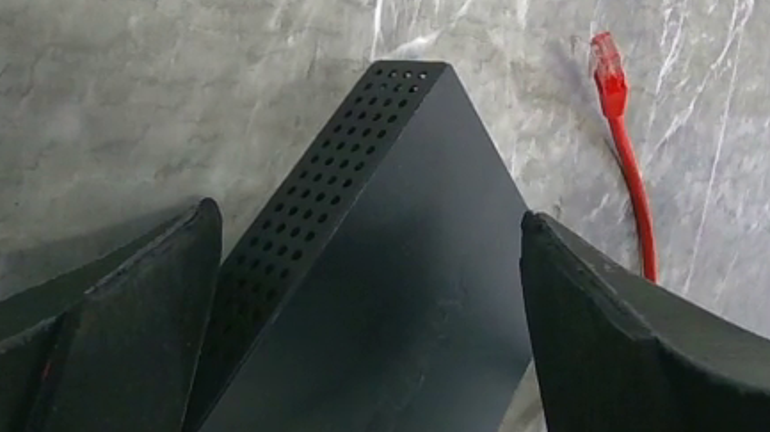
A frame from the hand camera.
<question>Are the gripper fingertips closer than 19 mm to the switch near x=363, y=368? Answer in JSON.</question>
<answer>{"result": false}</answer>
